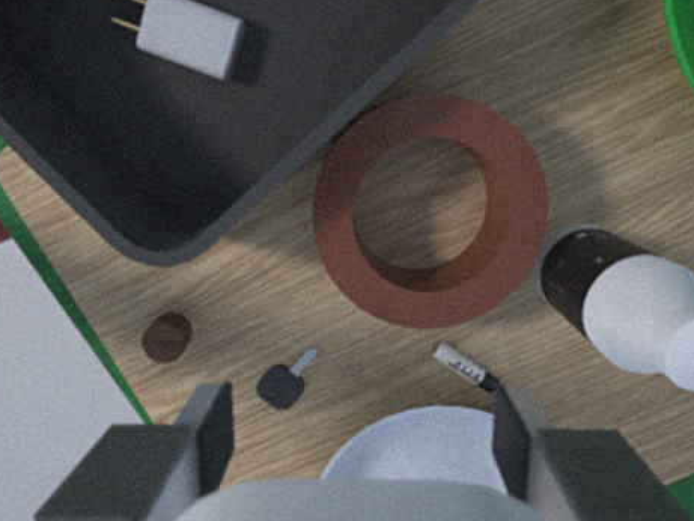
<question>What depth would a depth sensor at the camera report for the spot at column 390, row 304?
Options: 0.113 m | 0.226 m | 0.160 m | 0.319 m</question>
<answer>0.319 m</answer>
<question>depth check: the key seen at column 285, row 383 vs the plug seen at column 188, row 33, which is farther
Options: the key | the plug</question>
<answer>the key</answer>
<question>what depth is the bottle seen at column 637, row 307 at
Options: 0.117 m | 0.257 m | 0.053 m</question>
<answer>0.257 m</answer>
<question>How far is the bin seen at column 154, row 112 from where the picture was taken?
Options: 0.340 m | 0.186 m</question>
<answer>0.340 m</answer>
